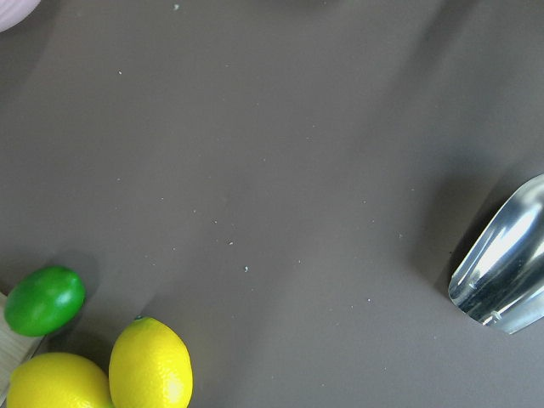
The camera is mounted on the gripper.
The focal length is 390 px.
the spot at pixel (302, 157) camera depth (mm) ... 361
the spot at pixel (509, 212) to the spot at pixel (96, 320) dist (mm) ... 376
the spot at pixel (116, 306) camera depth (mm) ... 370
the spot at pixel (395, 228) observed depth (mm) ... 352
distance the spot at pixel (302, 157) to the spot at pixel (116, 306) (mm) ... 223
camera depth of the spot at pixel (96, 320) (mm) ... 371
Euclidean the spot at pixel (283, 150)–the spot at pixel (395, 228) (mm) ... 123
